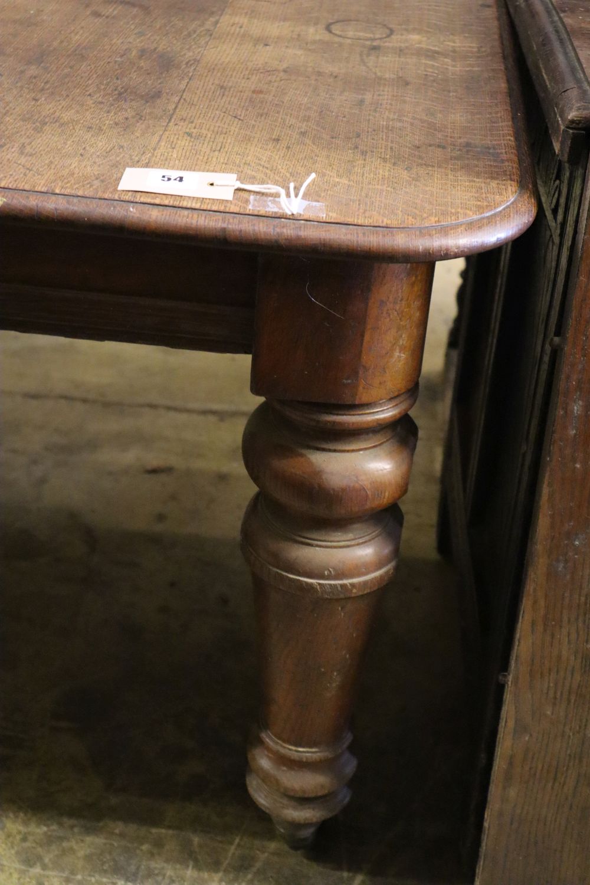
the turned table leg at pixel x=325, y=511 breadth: 15 cm
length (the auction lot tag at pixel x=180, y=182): 10 cm
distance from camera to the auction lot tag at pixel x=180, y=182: 122 cm
